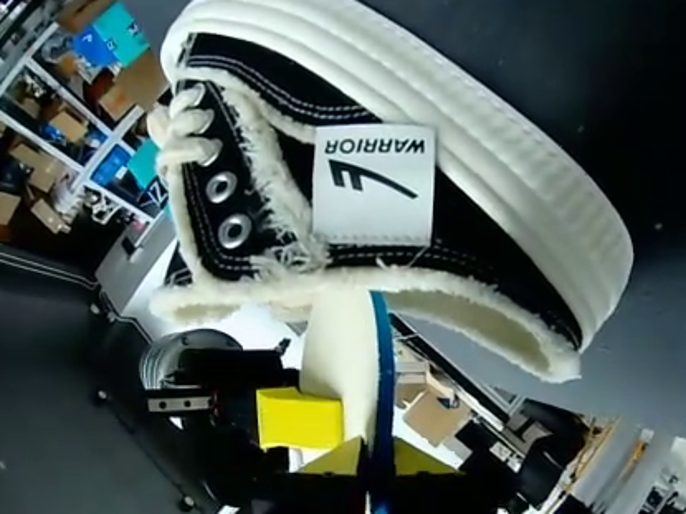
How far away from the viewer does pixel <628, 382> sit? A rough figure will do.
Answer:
It's 0.15 metres away.
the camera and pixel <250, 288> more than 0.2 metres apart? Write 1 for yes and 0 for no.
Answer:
0
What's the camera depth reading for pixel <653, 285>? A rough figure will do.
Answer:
Depth: 0.09 metres.
